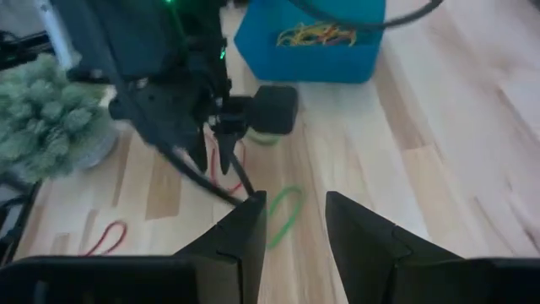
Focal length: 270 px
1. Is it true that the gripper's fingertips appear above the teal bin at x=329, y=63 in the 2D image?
No
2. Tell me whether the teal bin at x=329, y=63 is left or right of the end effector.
Right
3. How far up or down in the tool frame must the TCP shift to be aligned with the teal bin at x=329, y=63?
Up: 1.6 in
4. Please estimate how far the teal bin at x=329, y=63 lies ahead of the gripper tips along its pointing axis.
10.3 in
